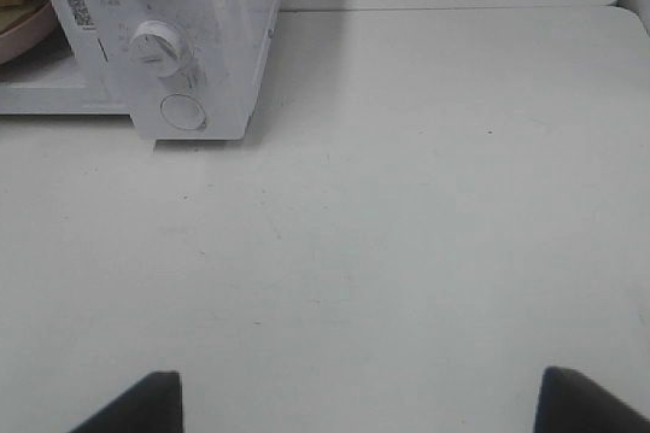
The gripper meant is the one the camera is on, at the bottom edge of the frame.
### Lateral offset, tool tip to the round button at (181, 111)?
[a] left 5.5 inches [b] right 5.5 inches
a

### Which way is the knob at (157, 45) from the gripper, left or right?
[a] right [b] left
b

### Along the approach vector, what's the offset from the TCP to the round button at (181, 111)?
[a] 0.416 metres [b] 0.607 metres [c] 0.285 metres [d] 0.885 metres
a

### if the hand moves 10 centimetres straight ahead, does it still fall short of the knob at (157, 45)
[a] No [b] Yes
b

